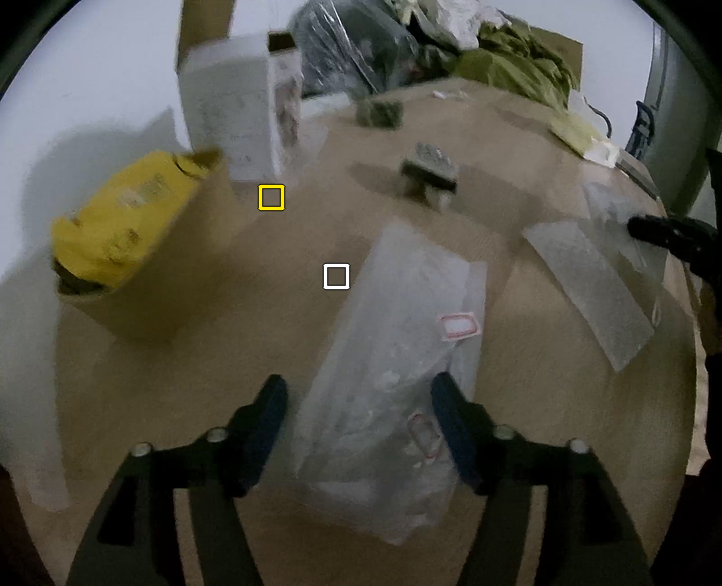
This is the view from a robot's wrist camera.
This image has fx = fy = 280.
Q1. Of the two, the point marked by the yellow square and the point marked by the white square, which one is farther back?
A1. the point marked by the yellow square

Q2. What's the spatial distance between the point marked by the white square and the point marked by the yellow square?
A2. 12 cm

